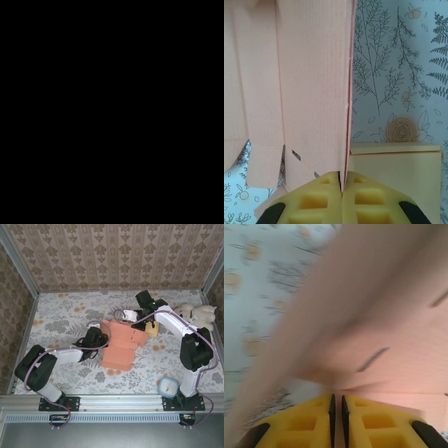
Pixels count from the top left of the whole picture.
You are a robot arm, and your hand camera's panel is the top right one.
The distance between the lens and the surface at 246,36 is 18.8cm.
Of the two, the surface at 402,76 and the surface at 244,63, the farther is the surface at 402,76.
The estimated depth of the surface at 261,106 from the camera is 20.4cm.
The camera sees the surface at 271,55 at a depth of 19.3cm.
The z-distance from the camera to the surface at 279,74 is 19.7cm.
